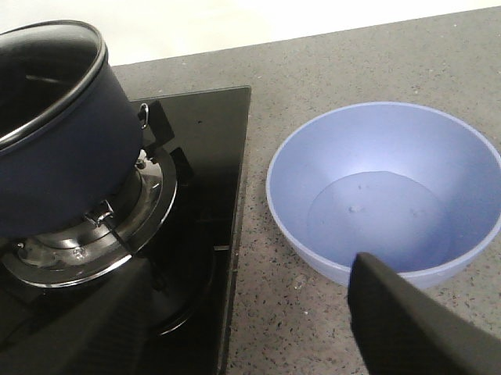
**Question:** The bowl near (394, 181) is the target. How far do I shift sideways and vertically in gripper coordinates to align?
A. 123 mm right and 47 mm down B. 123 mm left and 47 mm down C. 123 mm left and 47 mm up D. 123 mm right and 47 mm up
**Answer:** A. 123 mm right and 47 mm down

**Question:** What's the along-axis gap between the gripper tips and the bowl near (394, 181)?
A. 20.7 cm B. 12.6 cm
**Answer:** A. 20.7 cm

